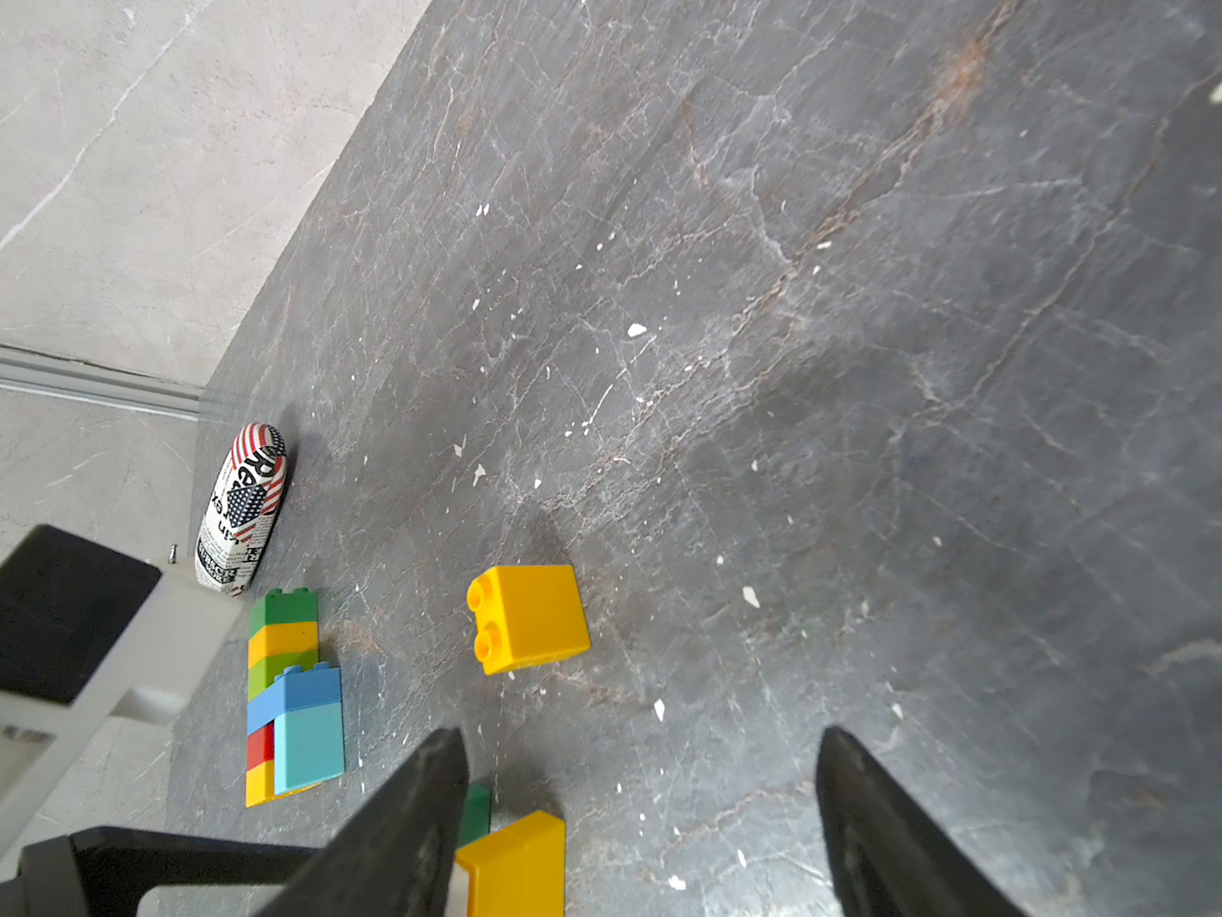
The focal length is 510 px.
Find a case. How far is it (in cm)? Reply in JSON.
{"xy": [243, 509], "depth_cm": 40.7}
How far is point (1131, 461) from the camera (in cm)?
11.1
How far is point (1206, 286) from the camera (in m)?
0.108
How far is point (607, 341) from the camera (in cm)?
21.6
